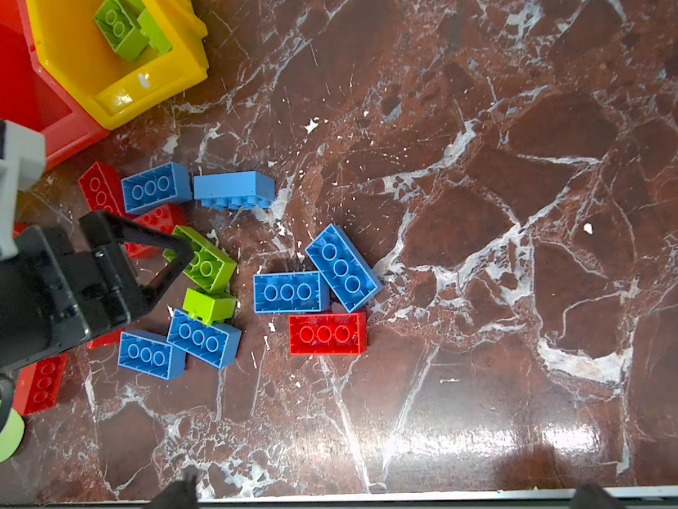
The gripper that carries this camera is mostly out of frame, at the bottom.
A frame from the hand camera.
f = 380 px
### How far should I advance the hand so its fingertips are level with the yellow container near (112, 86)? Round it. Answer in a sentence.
The gripper's remaining advance to be level with the yellow container near (112, 86) is 33 centimetres.

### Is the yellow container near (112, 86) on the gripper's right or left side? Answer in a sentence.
To line up with the yellow container near (112, 86), the gripper must shift left.

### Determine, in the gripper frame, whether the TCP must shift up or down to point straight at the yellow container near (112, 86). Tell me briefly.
Move up.

